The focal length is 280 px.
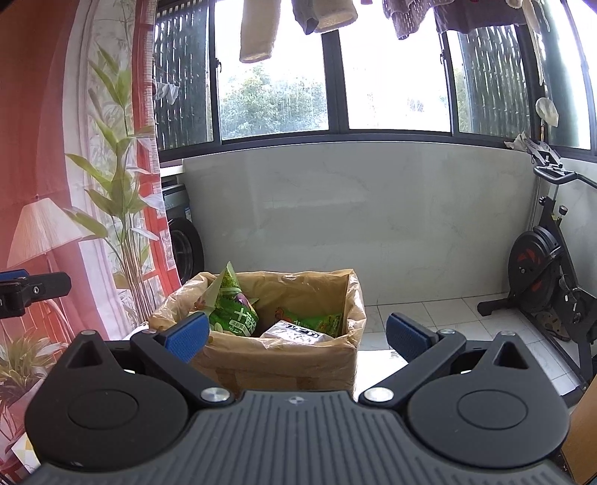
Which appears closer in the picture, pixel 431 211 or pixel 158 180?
pixel 158 180

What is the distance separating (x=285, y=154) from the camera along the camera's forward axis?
142.3 cm

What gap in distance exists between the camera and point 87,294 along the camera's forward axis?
0.563 meters

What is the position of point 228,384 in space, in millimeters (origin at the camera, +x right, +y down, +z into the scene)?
(-95, 188, 344)

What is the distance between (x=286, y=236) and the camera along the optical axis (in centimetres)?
156.6

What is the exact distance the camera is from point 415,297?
162.2 cm

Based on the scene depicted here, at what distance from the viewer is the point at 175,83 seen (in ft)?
4.955

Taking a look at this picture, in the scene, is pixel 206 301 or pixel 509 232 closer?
pixel 206 301

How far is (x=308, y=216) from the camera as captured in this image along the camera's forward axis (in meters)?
1.521

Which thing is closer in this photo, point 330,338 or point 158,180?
point 330,338

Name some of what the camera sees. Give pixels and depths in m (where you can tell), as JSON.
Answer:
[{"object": "pale grey wall", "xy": [373, 208], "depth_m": 1.472}, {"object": "silver packet", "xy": [294, 331], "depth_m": 0.427}, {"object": "exercise bike", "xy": [549, 269]}, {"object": "green snack bag", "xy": [233, 309], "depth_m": 0.411}, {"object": "crinkled tan plastic bag", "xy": [356, 302], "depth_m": 0.372}]

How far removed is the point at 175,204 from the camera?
53.53 inches

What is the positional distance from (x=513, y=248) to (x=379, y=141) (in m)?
1.040

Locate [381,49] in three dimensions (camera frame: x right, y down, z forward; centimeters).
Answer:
(49.8, -117.0, 129.2)

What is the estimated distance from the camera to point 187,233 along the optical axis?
140.2cm

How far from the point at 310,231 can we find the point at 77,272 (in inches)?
47.17

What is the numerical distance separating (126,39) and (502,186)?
1.959 metres

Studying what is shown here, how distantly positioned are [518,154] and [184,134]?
2.135 m
